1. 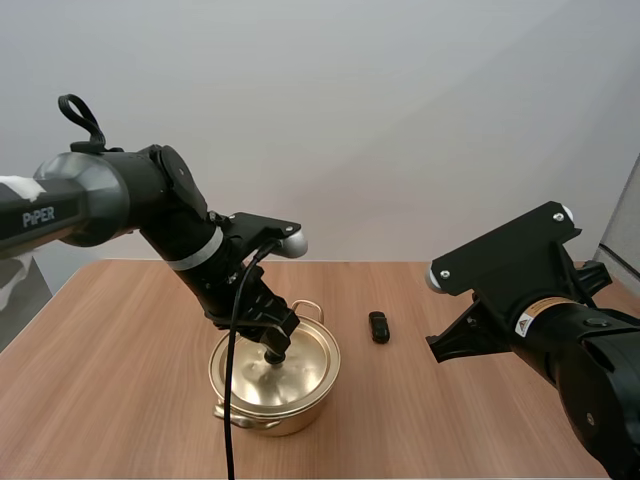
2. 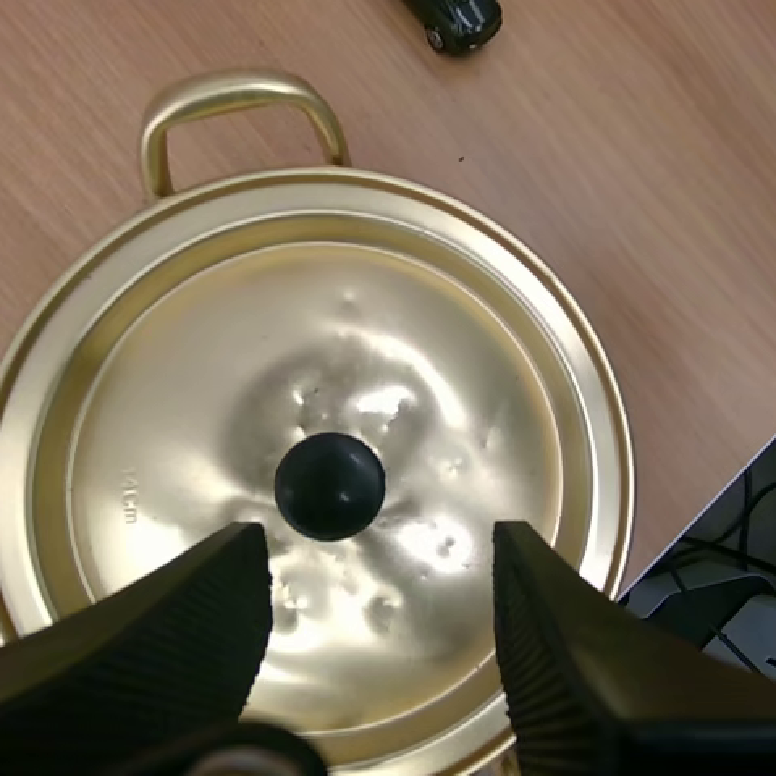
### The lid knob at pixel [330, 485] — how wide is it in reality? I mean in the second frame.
2.8 centimeters

